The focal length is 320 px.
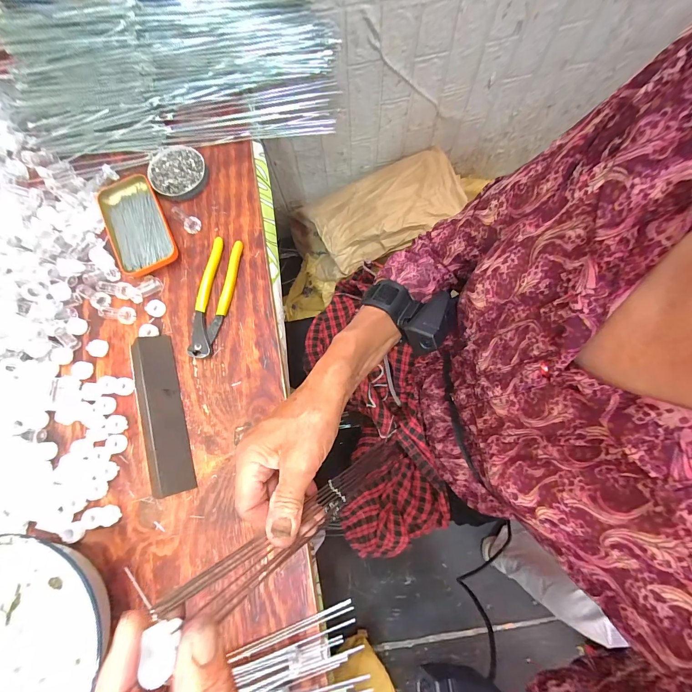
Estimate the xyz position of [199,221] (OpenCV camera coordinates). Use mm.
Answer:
(-205, -174, 450)

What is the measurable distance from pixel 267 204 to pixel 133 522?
0.464 m

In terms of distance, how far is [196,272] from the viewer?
0.447 metres

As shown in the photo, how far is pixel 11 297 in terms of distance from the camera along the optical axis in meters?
0.425

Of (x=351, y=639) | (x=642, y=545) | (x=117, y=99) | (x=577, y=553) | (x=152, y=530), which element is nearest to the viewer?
(x=642, y=545)

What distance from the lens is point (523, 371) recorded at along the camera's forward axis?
0.231 m

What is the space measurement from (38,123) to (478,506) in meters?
0.872

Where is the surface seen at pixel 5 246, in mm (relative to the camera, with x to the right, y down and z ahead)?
(-456, -133, 431)

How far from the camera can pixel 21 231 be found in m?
0.439

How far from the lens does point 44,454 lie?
0.393m

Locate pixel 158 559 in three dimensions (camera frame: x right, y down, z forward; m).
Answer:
(-0.218, 0.248, 0.374)

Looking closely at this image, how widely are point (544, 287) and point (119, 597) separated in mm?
527

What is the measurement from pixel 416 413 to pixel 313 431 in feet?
0.970

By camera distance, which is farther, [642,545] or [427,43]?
[427,43]

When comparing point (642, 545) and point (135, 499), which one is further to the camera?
point (135, 499)

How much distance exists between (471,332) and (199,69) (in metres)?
0.566

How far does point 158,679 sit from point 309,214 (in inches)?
37.11

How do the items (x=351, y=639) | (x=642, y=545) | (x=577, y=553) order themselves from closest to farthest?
(x=642, y=545) → (x=577, y=553) → (x=351, y=639)

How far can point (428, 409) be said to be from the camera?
18.24 inches

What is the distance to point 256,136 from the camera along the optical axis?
497 millimetres

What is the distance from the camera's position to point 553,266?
0.210m

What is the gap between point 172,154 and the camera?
18.75 inches

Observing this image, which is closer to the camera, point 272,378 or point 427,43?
point 272,378
